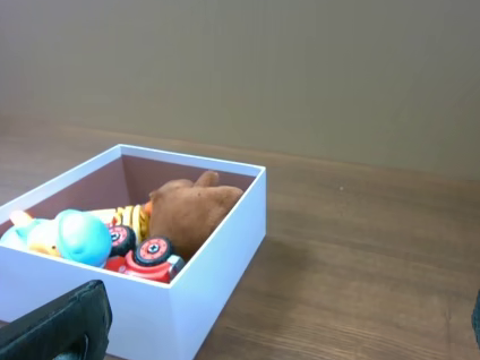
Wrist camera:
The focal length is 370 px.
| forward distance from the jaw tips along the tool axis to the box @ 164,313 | 0.110 meters |
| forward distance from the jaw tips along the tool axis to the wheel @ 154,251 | 0.177 meters |
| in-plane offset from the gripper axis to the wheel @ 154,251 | Left: 0.120 meters; down: 0.123 meters |
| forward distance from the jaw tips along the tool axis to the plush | 0.230 meters |
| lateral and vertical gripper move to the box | Left: 0.089 meters; down: 0.122 meters |
